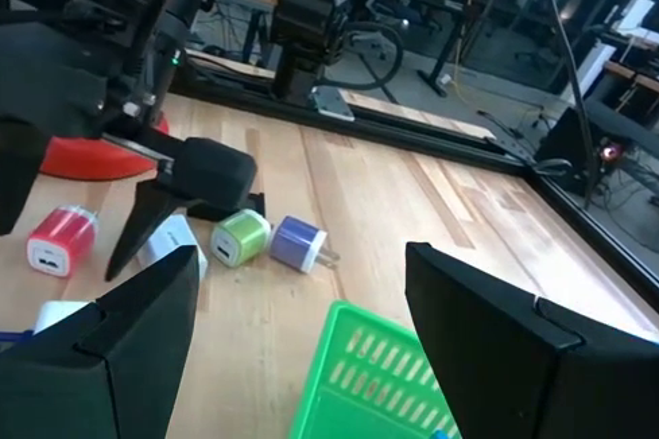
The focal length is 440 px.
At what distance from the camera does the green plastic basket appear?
About 0.242 m
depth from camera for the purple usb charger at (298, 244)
About 0.323 m
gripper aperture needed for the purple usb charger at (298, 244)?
About 0.034 m
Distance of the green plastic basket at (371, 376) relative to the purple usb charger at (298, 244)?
About 0.109 m
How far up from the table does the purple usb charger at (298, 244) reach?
About 0.031 m
